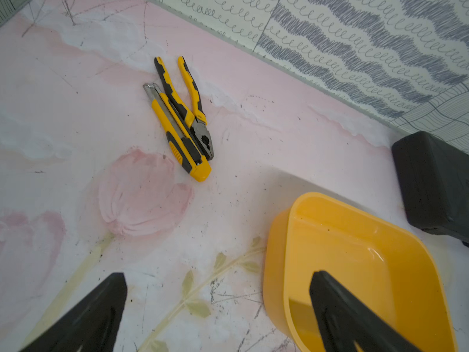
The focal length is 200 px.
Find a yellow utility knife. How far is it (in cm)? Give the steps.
Location: (190, 158)
Endpoints: (147, 83), (204, 180)
Apparent size = sqrt((204 - 147)**2 + (180 - 83)**2) = 113 px
Actual size ~ 15.8 cm
Depth = focal length * actual size / apparent size = 200 * 15.8 / 113 = 28.0 cm
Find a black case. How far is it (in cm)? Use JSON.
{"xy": [449, 186], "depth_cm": 36.3}
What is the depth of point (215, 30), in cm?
43.0
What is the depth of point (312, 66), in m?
0.45
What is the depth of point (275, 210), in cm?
29.9
